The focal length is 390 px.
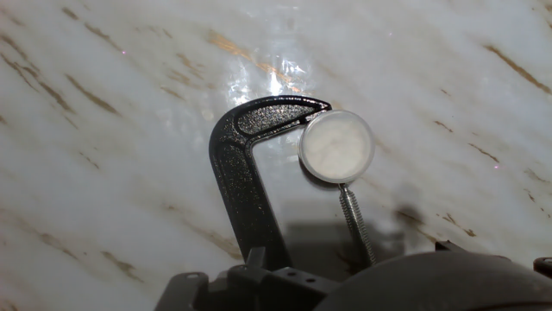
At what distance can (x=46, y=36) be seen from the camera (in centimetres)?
42.2

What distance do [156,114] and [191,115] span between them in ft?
0.122

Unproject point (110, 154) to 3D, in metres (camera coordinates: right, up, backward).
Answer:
(-0.185, 0.003, -0.425)

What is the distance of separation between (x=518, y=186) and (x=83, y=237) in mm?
476

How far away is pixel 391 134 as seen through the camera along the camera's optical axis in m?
0.424

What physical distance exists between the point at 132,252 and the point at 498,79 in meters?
0.438

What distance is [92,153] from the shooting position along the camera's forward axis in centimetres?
42.5

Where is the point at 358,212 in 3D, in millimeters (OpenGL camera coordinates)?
(82, -59, -416)

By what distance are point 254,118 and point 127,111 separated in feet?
0.457

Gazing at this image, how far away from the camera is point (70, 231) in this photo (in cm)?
42.6

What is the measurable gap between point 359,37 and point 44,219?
39.4cm

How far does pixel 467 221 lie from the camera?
1.397 feet

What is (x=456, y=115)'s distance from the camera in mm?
423

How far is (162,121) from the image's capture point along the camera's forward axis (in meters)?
0.424

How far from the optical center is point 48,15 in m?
0.421

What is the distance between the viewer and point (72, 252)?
0.427 meters

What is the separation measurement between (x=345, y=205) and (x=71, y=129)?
0.308m

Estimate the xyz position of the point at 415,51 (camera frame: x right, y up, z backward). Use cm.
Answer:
(14.4, 11.4, -42.2)
